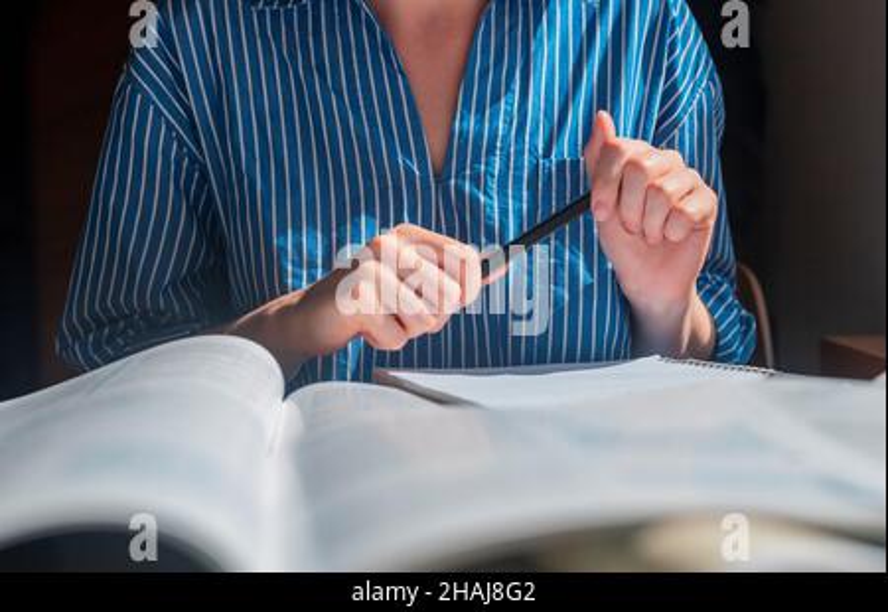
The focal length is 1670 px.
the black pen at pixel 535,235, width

0.9 centimetres.

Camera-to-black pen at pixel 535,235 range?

111.8 centimetres.

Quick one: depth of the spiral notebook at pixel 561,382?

94.6 centimetres.

